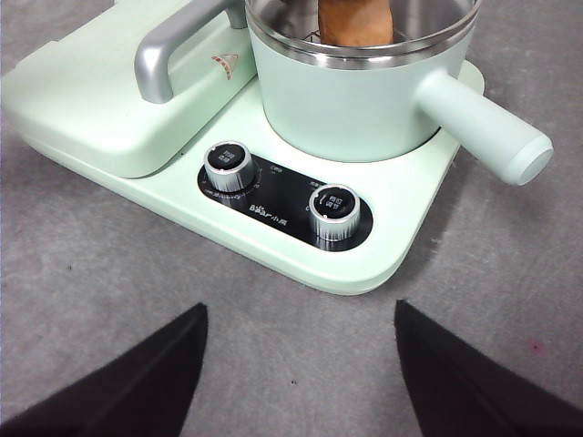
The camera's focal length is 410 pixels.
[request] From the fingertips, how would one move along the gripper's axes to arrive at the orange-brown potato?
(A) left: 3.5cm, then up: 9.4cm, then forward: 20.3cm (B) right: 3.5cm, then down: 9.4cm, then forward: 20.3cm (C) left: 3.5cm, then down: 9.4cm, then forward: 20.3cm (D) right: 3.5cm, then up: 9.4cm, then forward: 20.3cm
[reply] (D) right: 3.5cm, then up: 9.4cm, then forward: 20.3cm
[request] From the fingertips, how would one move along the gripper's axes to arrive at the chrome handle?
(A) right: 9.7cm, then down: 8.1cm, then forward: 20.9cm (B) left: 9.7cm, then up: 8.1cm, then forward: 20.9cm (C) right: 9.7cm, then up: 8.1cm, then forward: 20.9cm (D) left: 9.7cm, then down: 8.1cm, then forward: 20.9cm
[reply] (B) left: 9.7cm, then up: 8.1cm, then forward: 20.9cm
